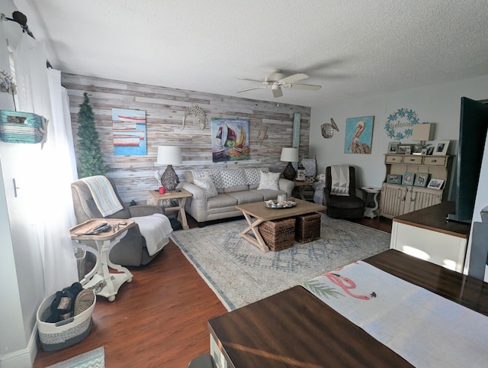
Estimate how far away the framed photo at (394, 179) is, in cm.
416.8
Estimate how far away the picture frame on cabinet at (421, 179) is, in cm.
385.3
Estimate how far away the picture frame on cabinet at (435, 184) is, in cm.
367.6
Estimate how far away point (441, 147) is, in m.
3.590
